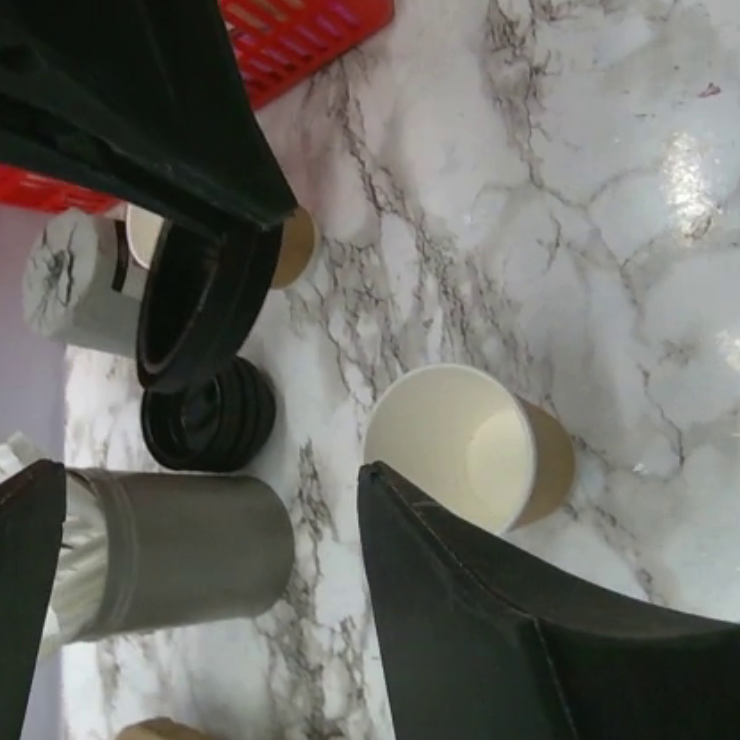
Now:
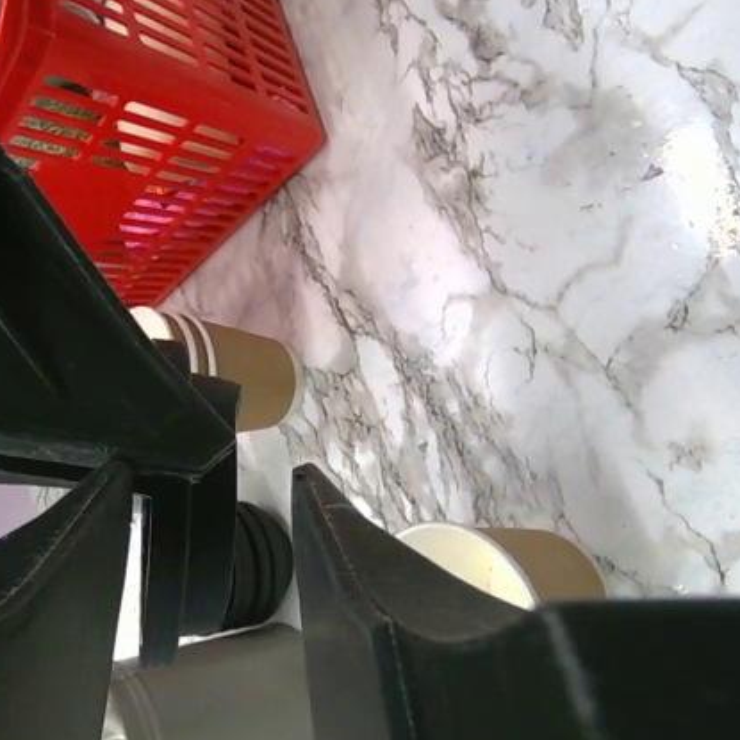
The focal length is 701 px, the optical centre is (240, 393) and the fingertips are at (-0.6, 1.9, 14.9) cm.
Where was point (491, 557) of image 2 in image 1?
[494, 400]
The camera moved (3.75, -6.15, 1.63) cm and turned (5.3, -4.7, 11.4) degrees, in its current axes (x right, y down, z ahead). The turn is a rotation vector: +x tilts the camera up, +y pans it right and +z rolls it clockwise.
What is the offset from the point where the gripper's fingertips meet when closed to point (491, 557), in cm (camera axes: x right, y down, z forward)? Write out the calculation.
Match in image 1: (494, 400)
Lens distortion: small
With the camera's turn undone = (494, 400) rotated by (-5.3, 4.7, -11.4) degrees = (564, 408)
Shift in y = 408 − 557 = -149 px
Pixels from centre = 408 − 393 = 15 px
Depth = (focal length × move down − pixels from centre × move ahead) ÷ shift = (701 × (-6.15) − 15 × 1.63) ÷ (-149) = (-4311.15 − 24.45) ÷ (-149) = -4335.6 ÷ (-149) = 29.1 cm
Right of the camera = (x − centre x) × depth ÷ focal length = (491 − 240) × 29.1 ÷ 701 = 10.4 cm
Down from the camera = (y − centre y) × depth ÷ focal length = (557 − 393) × 29.1 ÷ 701 = 6.8 cm
From the fingertips = (right, down, depth) − fingertips = (10.4, 6.8, 29.1) − (-0.6, 1.9, 14.9) = (11.0, 4.9, 14.2) cm
Between the fingers? no
